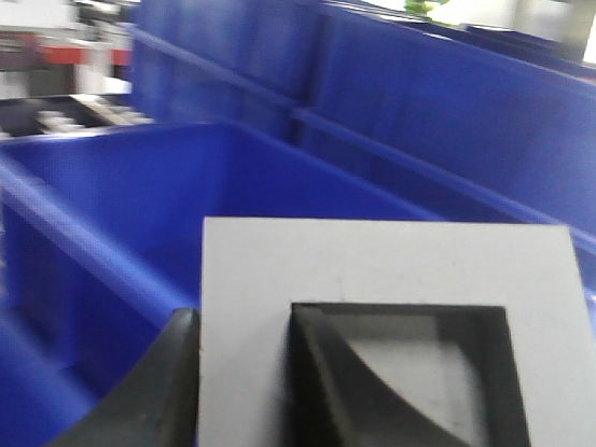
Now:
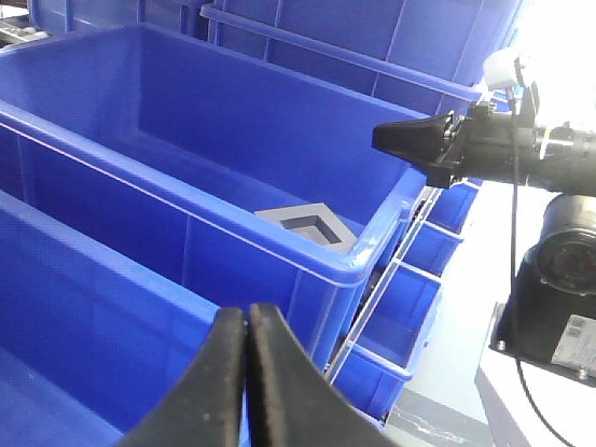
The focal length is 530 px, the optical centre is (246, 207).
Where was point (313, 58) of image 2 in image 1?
[418, 181]
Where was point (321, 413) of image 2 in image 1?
on the gripper
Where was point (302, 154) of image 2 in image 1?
hidden
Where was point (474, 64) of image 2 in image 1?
out of view
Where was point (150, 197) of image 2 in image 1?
hidden
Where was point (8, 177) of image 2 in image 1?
[45, 281]
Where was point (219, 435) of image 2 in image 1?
on the gripper
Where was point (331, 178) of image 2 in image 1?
hidden
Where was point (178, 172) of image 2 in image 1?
hidden
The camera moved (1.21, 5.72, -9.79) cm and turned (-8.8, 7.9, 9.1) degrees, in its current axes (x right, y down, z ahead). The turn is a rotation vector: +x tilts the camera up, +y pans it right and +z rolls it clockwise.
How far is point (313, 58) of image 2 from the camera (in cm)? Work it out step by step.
In image 1: (418, 181)
Lens distortion: small
Without the rotation = (418, 181) rotated by (8.8, -7.9, -9.1) degrees = (331, 80)
Disparity in y = 80 - 58 = 22 px
Pixels from centre = 80 - 207 = -127 px
Depth = (focal length * move down - pixels from centre * move ahead) / disparity = (530 * 5.72 - (-127) * (-9.79)) / 22 = (3031.6 - 1243.33) / 22 = 1788.27 / 22 = 81.3 cm
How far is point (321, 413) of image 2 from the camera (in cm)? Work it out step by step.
In image 1: it moves with the camera, so can't triangulate
Estimated depth: about 7.6 cm
